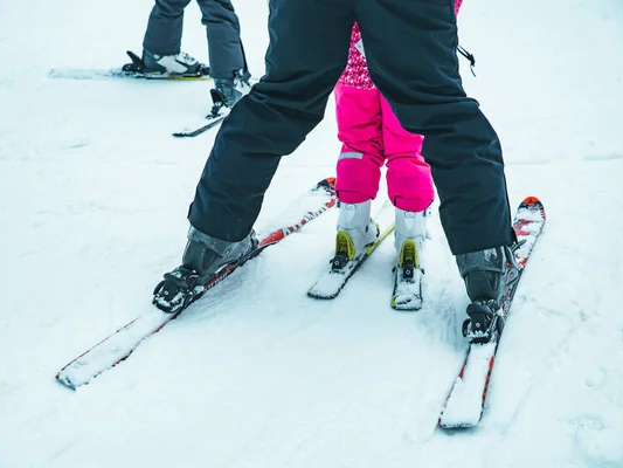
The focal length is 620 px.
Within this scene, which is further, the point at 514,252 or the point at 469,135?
the point at 514,252

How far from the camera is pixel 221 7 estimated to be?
3.85m

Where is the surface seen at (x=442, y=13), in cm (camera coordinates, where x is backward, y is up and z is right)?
(-148, 53, 31)

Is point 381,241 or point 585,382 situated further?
point 381,241

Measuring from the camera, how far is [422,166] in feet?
6.50

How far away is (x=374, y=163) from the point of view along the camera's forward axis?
2042 mm

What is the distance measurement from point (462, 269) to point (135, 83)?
139 inches

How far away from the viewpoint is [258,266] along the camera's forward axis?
208 centimetres

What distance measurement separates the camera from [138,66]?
15.3 ft

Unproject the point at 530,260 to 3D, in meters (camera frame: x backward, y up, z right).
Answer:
(-2.09, -0.09, 0.74)

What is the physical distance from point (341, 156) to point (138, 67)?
312 cm

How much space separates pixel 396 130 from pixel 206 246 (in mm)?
701

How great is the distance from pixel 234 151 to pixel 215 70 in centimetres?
241

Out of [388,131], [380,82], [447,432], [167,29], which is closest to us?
[447,432]

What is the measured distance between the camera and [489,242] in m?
1.59

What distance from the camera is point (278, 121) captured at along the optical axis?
167 centimetres

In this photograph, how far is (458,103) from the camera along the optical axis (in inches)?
60.7

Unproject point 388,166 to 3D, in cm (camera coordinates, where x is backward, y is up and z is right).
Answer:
(-201, 22, 25)

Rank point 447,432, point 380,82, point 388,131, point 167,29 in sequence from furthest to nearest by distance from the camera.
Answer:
1. point 167,29
2. point 388,131
3. point 380,82
4. point 447,432

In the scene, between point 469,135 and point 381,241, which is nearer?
point 469,135

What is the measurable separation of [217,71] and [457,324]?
2723 mm

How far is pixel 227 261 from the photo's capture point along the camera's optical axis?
75.8 inches

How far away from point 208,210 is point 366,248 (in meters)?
0.64
